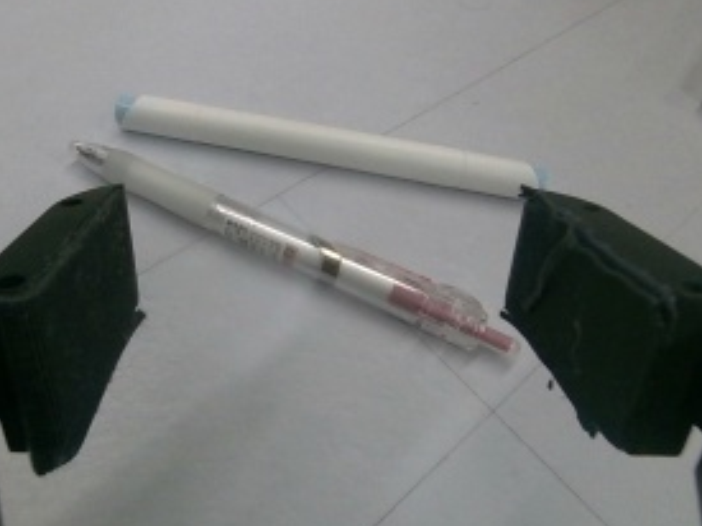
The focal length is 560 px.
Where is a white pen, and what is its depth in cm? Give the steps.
Position in the image: (325, 144)
Endpoints: (115, 108), (540, 183)
Size in the image = √((540 − 115)² + (183 − 108)²) = 432 px
Real size ≈ 14.5 cm
Distance from the camera = focal length × real size / size in the image = 560 × 14.5 / 432 = 18.8 cm
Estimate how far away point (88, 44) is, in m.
0.22
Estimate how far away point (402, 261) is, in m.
0.17
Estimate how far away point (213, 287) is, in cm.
16.2
